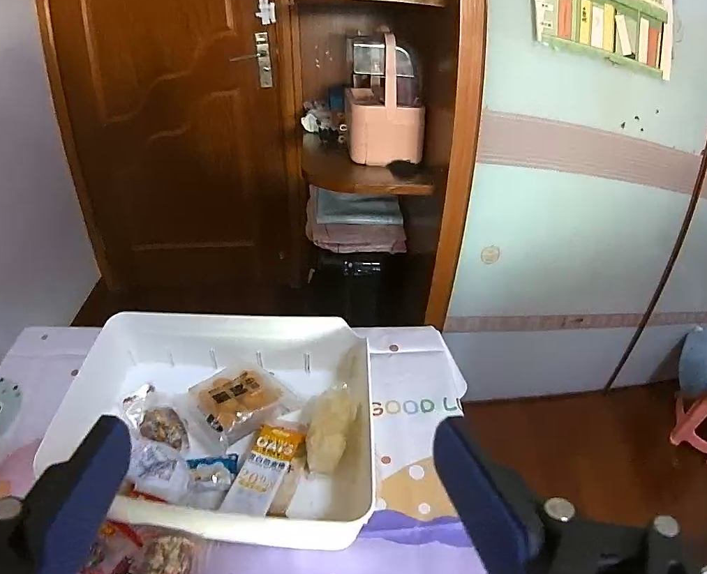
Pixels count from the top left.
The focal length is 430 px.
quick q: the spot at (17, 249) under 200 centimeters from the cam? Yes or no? yes
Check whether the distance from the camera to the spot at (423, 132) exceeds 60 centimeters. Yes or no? yes
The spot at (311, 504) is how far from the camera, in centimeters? ~38.5 centimeters
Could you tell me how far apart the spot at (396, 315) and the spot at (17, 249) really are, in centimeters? ~126.6 centimeters
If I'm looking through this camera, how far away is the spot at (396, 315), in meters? ~1.360 meters
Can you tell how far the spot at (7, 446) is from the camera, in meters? ~0.379 meters
